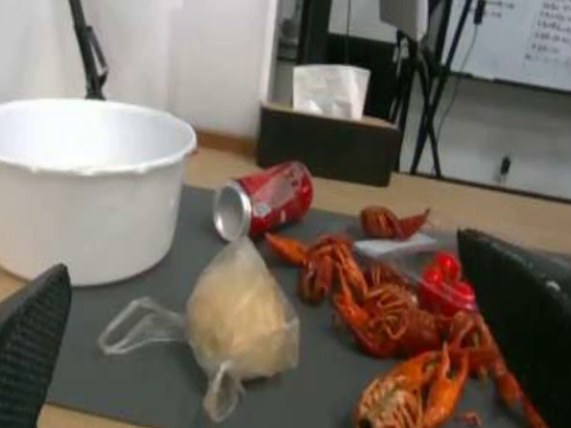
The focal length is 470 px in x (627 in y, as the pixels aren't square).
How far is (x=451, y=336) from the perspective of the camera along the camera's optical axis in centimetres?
42.3

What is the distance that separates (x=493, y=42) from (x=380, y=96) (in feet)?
2.00

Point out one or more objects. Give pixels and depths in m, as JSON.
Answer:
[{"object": "small bag", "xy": [242, 318], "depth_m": 0.323}, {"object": "bowl", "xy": [75, 184], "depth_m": 0.357}, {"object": "can", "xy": [266, 200], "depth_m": 0.543}]

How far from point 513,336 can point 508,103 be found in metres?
3.12

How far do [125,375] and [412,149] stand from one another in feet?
8.82

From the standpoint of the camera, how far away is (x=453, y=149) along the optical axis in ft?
9.88

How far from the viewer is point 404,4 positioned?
1.45m

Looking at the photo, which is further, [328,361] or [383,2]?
[383,2]

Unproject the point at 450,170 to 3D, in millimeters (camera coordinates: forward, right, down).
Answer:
(3036, 1002, -200)

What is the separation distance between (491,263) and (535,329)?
0.01 m

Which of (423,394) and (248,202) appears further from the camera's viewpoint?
(248,202)

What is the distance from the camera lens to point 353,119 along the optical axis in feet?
2.61

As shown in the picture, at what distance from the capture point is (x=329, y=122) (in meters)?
0.78

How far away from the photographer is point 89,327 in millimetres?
364

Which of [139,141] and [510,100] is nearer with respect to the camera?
[139,141]

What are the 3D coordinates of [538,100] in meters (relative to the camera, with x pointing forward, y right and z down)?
(2.909, 1.449, -0.493)

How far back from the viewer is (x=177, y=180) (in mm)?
438

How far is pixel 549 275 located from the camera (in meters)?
0.10
